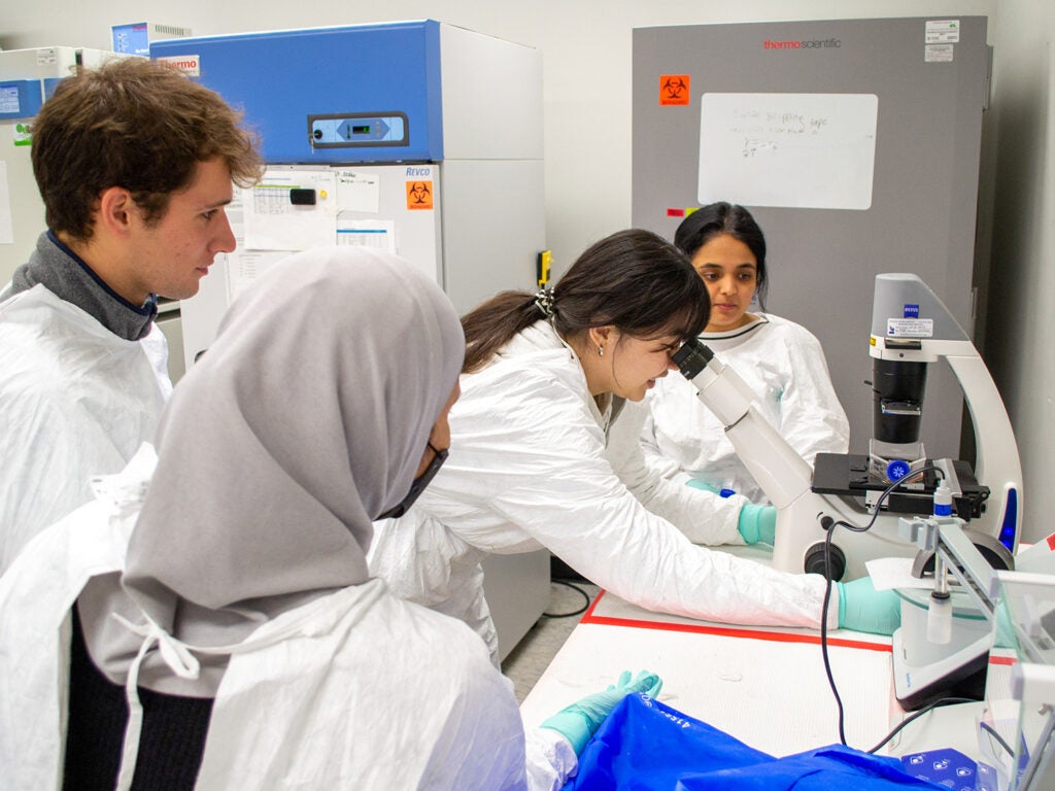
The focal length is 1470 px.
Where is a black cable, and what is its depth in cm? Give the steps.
Position in the image: (829, 582)
Edge pixels: (840, 743), (894, 481)
Size in pixels = √((894 − 840)² + (743 − 481)²) = 268 px
True size ≈ 38.2 cm
Distance from the camera = focal length × true size / size in pixels = 1470 × 38.2 / 268 = 209.5 cm
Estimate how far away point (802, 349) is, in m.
2.80
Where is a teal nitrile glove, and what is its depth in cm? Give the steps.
Position in the image: (600, 708)
Edge pixels: (557, 732), (655, 674)
Size in pixels = √((655 − 557)² + (732 − 674)²) = 114 px
True size ≈ 13.8 cm
Distance from the camera = focal length × true size / size in pixels = 1470 × 13.8 / 114 = 177.9 cm
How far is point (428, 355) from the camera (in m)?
1.44
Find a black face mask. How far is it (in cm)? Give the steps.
Position in the image: (418, 485)
Edge pixels: (392, 518), (445, 450)
Size in pixels = √((445 − 392)² + (518 − 450)²) = 86 px
True size ≈ 9.4 cm
Distance from the camera = focal length × true size / size in pixels = 1470 × 9.4 / 86 = 160.7 cm
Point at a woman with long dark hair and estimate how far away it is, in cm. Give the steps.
Position in the image: (579, 454)
Edge pixels: (544, 290), (611, 590)
Size in pixels = √((611 − 544)² + (590 − 290)²) = 307 px
True size ≈ 44.5 cm
Distance from the camera = focal length × true size / size in pixels = 1470 × 44.5 / 307 = 213.1 cm
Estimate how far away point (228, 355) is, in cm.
136.3
